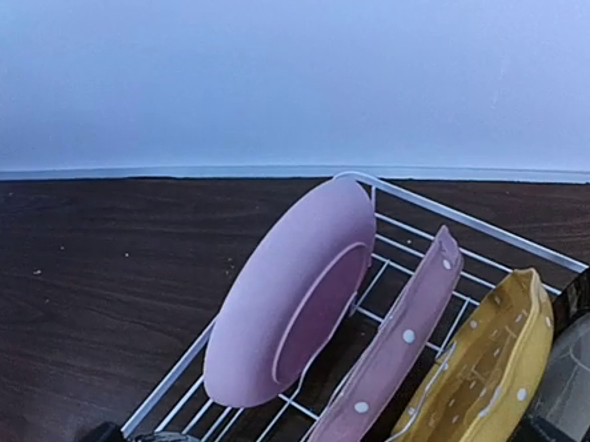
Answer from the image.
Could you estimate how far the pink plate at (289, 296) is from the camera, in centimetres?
The depth is 26.4 cm.

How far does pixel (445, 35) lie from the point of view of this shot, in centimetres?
The depth is 43.4 cm.

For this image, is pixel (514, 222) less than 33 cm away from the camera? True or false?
False

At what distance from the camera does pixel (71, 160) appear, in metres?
0.675 m or so.

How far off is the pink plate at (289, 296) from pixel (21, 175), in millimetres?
About 654 mm.

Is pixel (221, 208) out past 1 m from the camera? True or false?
False

